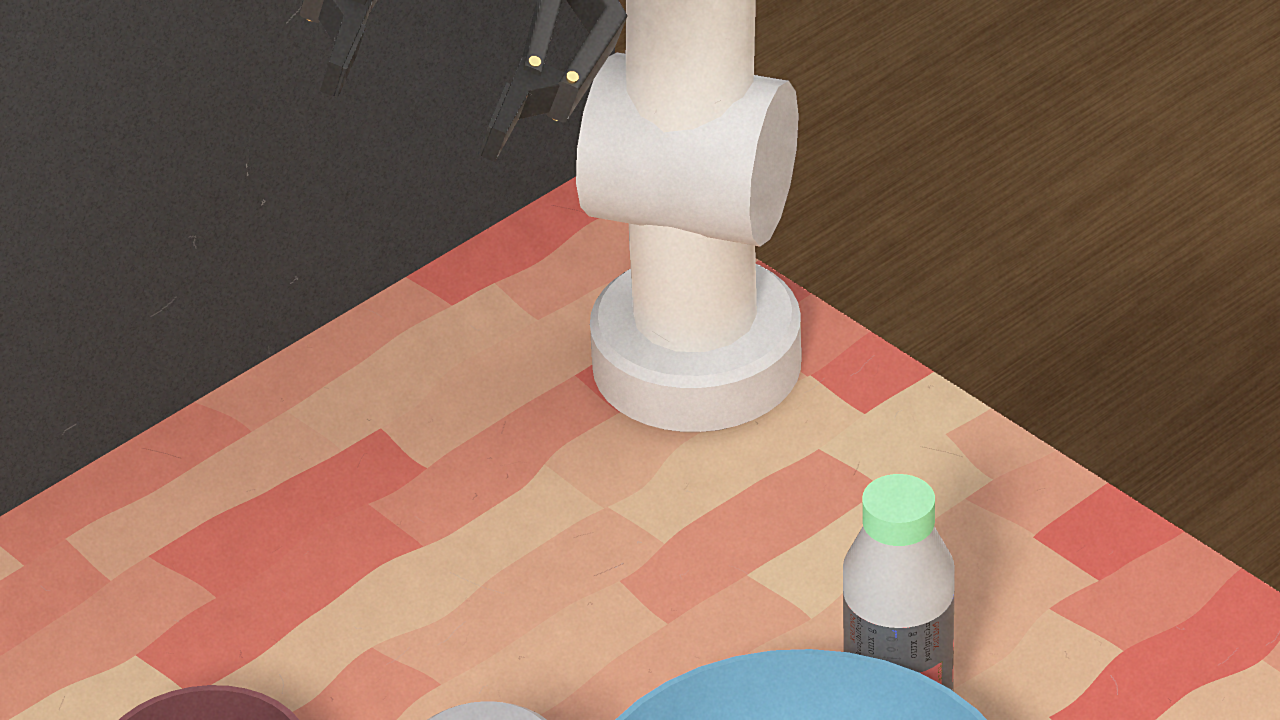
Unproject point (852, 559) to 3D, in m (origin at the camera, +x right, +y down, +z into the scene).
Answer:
(0.089, 0.083, 1.730)

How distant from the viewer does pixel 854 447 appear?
6.331 feet

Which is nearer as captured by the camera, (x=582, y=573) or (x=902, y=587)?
(x=902, y=587)

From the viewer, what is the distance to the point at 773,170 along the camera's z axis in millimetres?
1881

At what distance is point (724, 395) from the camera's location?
192.4cm

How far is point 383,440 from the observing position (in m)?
1.947

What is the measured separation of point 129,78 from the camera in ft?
6.042

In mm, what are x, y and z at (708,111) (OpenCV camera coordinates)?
(31, -111, 1850)

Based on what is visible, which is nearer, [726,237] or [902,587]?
[902,587]

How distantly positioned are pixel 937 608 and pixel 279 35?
41.8 cm

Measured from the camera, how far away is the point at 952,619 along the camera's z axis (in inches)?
68.81

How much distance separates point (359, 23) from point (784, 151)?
41.1cm

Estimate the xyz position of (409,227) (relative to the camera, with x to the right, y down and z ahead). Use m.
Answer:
(-0.112, -0.065, 2.023)

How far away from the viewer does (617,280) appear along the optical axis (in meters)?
1.975

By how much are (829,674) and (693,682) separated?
58mm

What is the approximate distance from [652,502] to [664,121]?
180mm

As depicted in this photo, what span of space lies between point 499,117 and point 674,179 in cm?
35.0

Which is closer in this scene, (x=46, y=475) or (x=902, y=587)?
(x=902, y=587)

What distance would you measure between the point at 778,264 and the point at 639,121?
5.524ft

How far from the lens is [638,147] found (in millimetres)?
1859

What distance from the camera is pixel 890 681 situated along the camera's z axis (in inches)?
68.13
